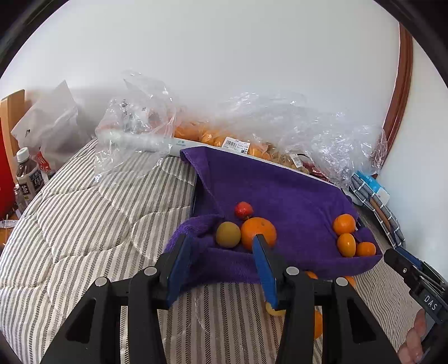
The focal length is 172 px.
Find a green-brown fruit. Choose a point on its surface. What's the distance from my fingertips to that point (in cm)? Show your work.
Where the fingertips would meet: pixel (221, 239), depth ≈ 13.1 cm
Green-brown fruit: pixel (227, 234), depth ≈ 17.1 cm
Ahead = object depth - fingertip depth = 17.1 - 13.1 = 4.0 cm
Right of the fingertips ≈ 0.7 cm
Down from the fingertips ≈ 0.6 cm
Total distance = sqrt(ahead^2 + right^2 + down^2) = sqrt(4.0^2 + 0.7^2 + 0.6^2) = 4.1 cm
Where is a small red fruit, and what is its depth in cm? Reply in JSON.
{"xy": [244, 210], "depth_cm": 21.2}
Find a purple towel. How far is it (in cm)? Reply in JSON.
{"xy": [274, 185], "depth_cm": 31.4}
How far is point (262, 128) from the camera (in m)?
0.406
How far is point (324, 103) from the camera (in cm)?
39.0
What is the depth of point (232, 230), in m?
0.174
